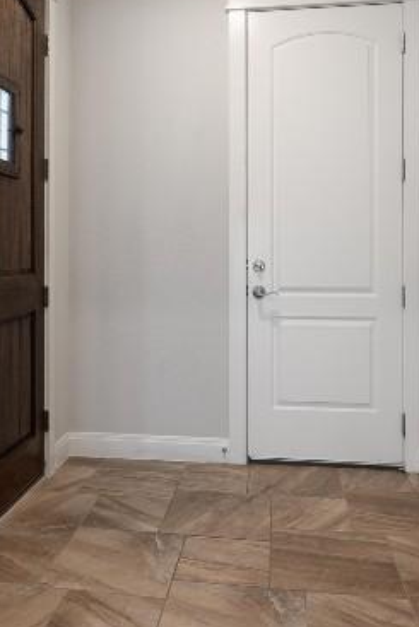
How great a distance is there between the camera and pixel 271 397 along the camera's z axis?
3261 mm

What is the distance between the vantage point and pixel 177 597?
2098mm

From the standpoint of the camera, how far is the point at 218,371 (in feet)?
10.7

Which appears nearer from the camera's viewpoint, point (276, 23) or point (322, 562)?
point (322, 562)

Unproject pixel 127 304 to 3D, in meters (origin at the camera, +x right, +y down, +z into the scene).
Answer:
(-0.43, -0.06, 3.29)

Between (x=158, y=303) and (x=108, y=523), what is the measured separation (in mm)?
1104

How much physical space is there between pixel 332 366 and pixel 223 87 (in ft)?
4.94

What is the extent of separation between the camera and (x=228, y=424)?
330 centimetres

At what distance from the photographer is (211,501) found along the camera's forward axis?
112 inches

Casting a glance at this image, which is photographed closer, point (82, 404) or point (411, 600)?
point (411, 600)

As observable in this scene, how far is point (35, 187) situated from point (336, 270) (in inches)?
59.4

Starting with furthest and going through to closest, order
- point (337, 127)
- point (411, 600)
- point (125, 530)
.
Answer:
1. point (337, 127)
2. point (125, 530)
3. point (411, 600)

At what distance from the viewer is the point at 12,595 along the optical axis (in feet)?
6.83

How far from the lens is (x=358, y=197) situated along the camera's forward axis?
3068 millimetres

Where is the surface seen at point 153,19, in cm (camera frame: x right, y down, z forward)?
(-29, -154, 308)

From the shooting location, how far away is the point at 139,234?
3.23m

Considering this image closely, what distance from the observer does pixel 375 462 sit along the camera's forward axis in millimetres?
3248

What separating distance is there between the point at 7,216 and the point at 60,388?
1.04 meters

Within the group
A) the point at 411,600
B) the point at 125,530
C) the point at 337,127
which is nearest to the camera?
the point at 411,600

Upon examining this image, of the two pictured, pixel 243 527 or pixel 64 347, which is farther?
pixel 64 347

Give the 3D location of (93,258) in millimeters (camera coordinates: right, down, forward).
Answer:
(-618, -301, 3281)

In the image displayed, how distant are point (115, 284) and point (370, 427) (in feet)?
4.79

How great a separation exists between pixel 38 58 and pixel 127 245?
1024 millimetres
